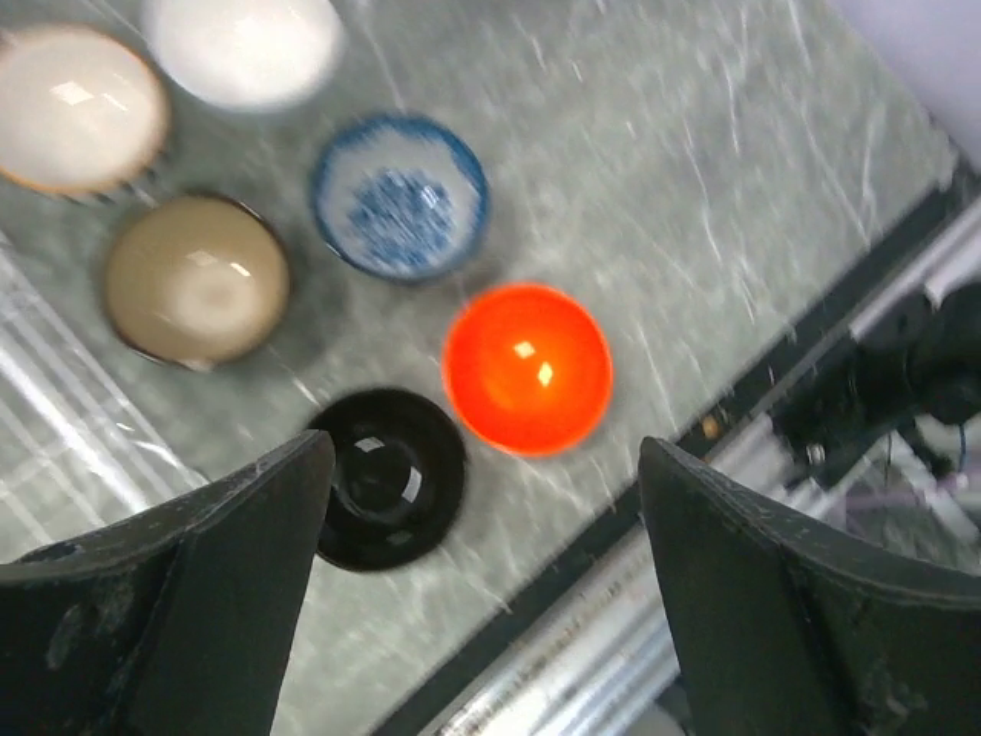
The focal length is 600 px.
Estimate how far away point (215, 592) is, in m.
0.09
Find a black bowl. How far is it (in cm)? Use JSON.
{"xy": [391, 476], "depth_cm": 41.0}
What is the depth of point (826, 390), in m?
0.49
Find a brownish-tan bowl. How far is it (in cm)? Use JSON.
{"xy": [195, 279], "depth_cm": 41.1}
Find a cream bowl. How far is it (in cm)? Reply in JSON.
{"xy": [78, 108], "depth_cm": 40.1}
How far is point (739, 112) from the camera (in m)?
0.53
